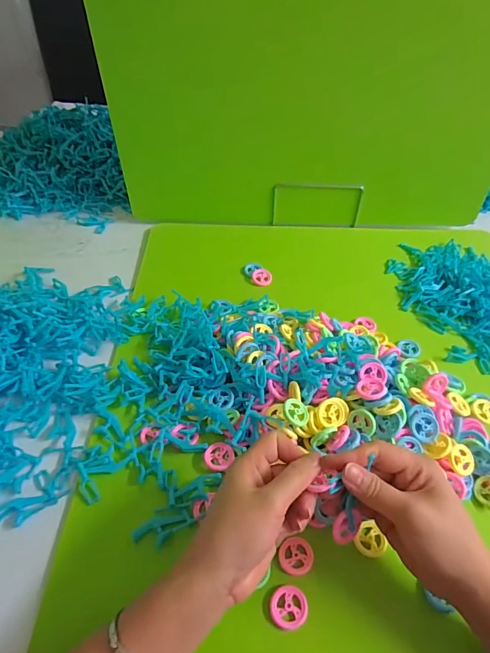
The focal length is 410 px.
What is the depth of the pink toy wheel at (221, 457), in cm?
41.5
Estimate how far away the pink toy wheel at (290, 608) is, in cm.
32.8
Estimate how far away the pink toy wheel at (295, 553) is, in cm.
35.9
